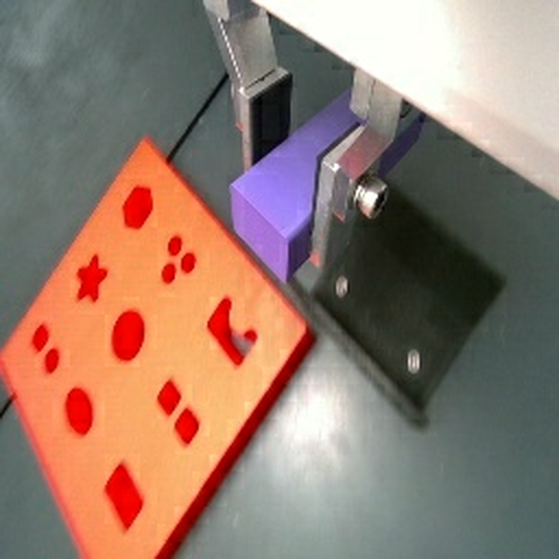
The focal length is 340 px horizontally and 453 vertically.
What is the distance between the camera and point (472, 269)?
11.13 inches

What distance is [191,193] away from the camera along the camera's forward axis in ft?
1.057

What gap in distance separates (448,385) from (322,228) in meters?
0.209

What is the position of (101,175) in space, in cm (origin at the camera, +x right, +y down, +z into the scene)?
(-18.9, -8.8, 37.4)

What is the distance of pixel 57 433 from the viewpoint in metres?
0.312

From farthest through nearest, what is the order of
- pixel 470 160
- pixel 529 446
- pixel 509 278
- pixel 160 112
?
pixel 160 112 > pixel 470 160 > pixel 509 278 > pixel 529 446

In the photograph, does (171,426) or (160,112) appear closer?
(171,426)

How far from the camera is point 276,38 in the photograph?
0.393m

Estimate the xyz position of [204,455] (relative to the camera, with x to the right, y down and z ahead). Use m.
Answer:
(-0.055, 0.103, 0.271)

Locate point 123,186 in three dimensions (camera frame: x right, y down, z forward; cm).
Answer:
(-15.2, -7.3, 34.7)

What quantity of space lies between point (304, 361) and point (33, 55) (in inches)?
13.43

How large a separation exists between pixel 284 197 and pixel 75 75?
0.317 m

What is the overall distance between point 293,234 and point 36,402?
1.048 ft

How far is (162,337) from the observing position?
0.301 metres

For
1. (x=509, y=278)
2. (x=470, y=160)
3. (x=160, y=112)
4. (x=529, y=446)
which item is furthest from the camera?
(x=160, y=112)

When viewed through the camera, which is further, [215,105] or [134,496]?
[215,105]

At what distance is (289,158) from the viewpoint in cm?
15.1

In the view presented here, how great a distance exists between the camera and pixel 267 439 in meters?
0.309

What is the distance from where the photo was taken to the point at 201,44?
0.377 meters

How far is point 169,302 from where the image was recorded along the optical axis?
0.306 metres

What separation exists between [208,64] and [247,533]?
14.34 inches

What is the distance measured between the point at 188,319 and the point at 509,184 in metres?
0.292

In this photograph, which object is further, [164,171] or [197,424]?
[164,171]
